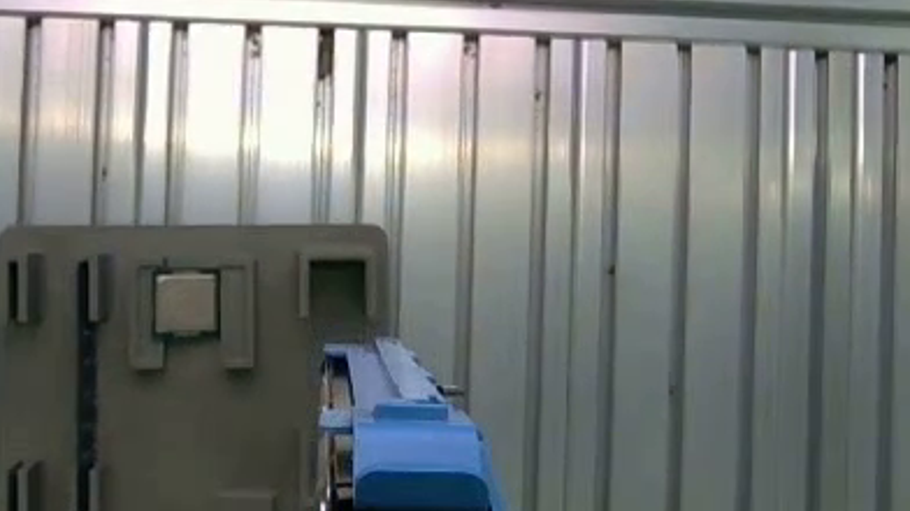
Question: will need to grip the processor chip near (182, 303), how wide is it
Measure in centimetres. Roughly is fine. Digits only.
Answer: 3

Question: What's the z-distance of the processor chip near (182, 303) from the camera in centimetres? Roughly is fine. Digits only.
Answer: 48

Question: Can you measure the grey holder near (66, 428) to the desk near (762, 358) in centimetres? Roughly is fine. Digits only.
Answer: 38

